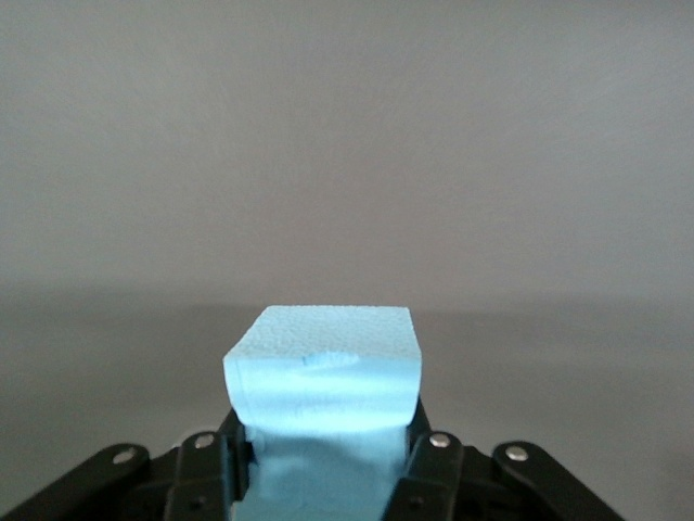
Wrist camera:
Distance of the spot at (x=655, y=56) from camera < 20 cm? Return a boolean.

false

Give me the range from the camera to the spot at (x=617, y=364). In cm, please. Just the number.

32.2

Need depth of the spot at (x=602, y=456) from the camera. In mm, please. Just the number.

333

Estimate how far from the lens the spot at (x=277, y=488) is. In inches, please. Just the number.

5.2

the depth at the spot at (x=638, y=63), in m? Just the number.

0.288

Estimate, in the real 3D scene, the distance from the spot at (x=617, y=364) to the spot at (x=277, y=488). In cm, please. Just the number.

29.8

